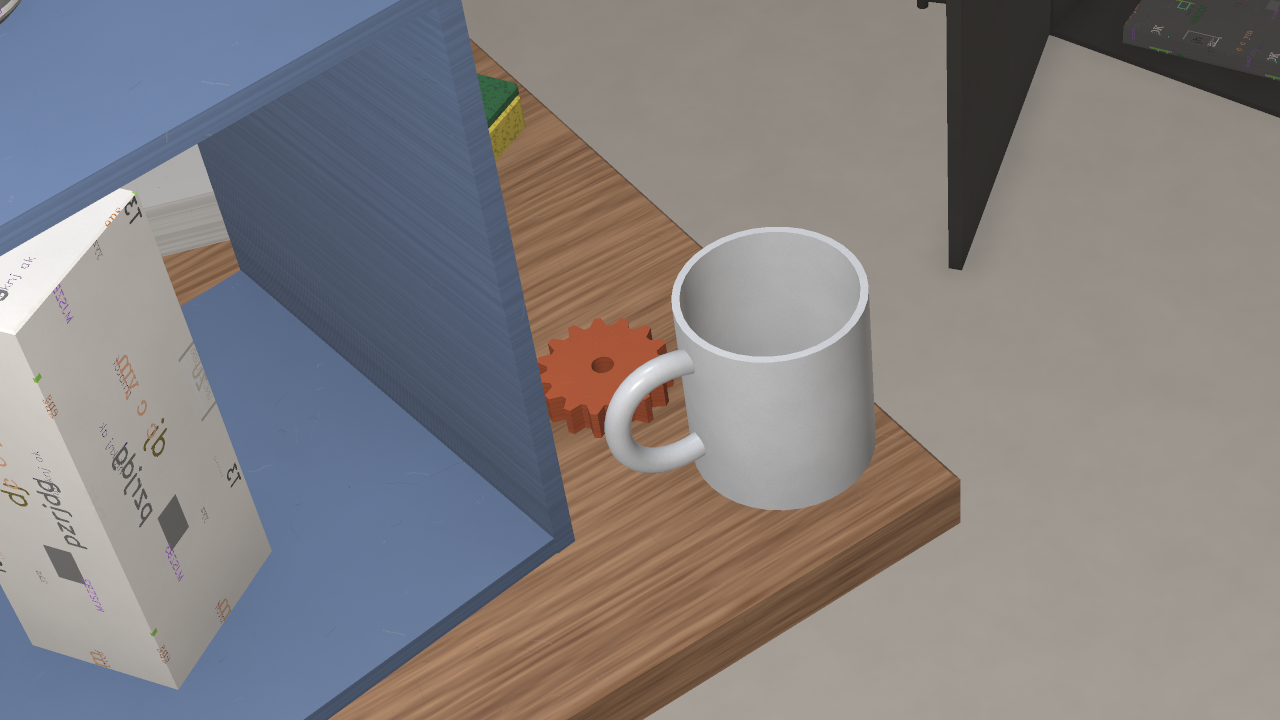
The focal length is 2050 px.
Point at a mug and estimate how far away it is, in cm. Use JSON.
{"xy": [764, 404], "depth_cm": 74.9}
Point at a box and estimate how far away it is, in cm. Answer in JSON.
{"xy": [114, 455], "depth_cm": 68.2}
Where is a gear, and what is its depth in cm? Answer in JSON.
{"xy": [597, 373], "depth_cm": 83.5}
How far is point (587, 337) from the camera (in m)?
0.850
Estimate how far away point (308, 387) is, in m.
0.855
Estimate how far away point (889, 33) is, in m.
2.400
